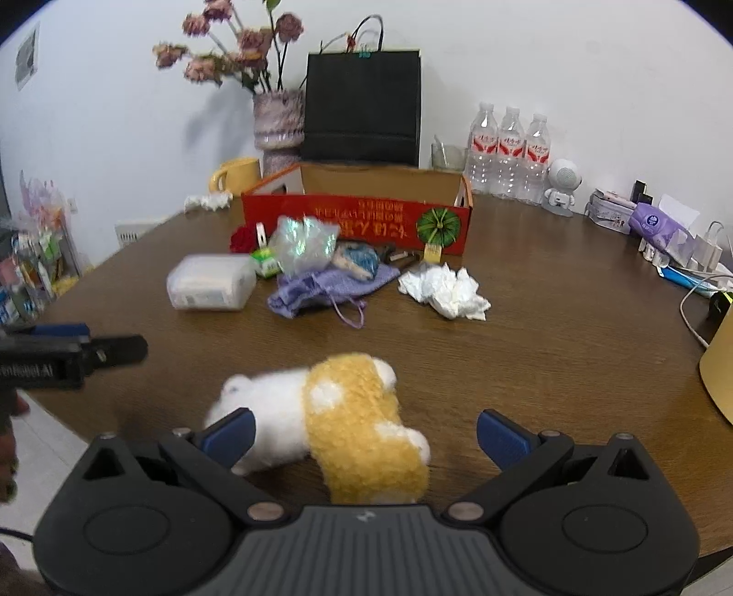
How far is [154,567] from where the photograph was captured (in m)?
0.035

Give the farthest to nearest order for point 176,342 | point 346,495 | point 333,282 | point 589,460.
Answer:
point 333,282, point 176,342, point 346,495, point 589,460

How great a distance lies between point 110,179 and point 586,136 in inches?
64.68

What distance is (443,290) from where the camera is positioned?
324mm

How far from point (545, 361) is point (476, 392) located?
8.6 cm

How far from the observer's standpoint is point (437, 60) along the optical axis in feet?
1.966

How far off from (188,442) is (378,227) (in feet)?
1.348

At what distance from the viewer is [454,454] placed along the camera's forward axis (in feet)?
0.703

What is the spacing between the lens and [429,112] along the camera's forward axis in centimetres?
68.7

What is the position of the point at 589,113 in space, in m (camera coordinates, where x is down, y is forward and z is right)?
(-0.515, 0.564, 0.528)

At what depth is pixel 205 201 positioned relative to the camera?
2.093ft

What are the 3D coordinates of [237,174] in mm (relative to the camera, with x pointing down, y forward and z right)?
(-350, 673, -298)

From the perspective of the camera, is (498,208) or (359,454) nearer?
(359,454)

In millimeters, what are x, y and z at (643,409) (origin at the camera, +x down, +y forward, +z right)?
(74, 232, 254)

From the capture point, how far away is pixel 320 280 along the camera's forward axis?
13.70 inches

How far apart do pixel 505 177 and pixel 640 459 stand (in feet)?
2.588

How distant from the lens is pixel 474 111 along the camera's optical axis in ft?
2.156

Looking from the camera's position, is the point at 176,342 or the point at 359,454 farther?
the point at 176,342

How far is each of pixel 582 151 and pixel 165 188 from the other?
1.290 meters

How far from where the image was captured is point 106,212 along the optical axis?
1.103 metres

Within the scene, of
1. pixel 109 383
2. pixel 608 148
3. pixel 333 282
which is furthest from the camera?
pixel 608 148

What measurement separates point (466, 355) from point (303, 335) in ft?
0.490

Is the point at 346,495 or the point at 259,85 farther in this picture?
the point at 259,85
